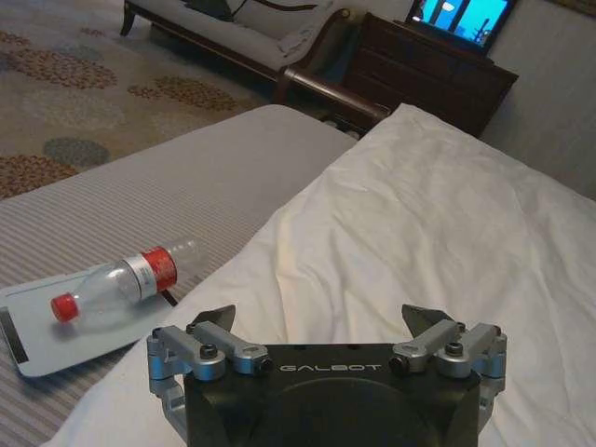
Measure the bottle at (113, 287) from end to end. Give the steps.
True size ~ 20.7 cm
Edges: (52, 310), (204, 253)
Size in the image = sqrt((204 - 52)**2 + (310 - 253)**2) = 162 px
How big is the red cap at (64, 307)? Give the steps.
True size ~ 3.1 cm
Edges: (59, 295), (69, 319)
Size in the image = sqrt((69 - 59)**2 + (319 - 295)**2) = 26 px
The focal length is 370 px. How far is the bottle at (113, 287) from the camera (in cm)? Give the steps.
Distance = focal length * true size / size in the image = 370 * 20.7 / 162 = 47.3 cm
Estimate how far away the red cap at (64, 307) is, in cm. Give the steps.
Distance = focal length * true size / size in the image = 370 * 3.1 / 26 = 44.1 cm
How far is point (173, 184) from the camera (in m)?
0.800
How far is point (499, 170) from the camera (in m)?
1.124
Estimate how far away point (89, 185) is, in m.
0.699
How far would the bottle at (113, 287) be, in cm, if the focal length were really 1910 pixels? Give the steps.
Distance = focal length * true size / size in the image = 1910 * 20.7 / 162 = 244.1 cm
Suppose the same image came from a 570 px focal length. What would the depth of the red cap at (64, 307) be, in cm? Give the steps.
Distance = focal length * true size / size in the image = 570 * 3.1 / 26 = 68.0 cm
